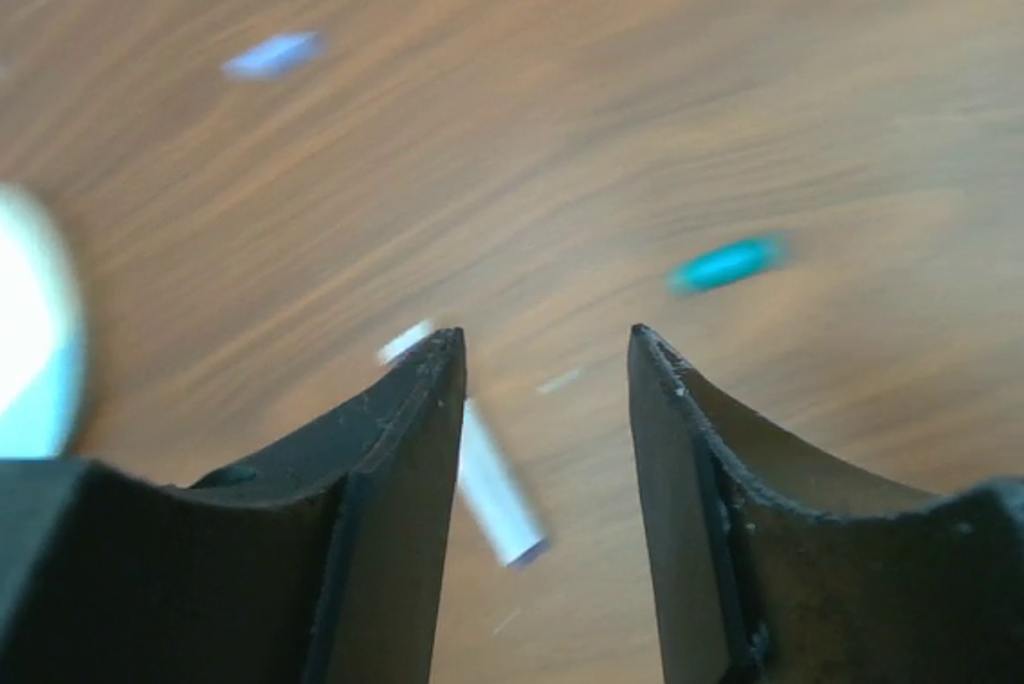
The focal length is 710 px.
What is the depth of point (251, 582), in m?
0.051
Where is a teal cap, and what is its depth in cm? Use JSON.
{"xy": [725, 264], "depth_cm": 24.8}
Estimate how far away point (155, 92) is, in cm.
40.2
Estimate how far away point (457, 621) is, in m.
0.319
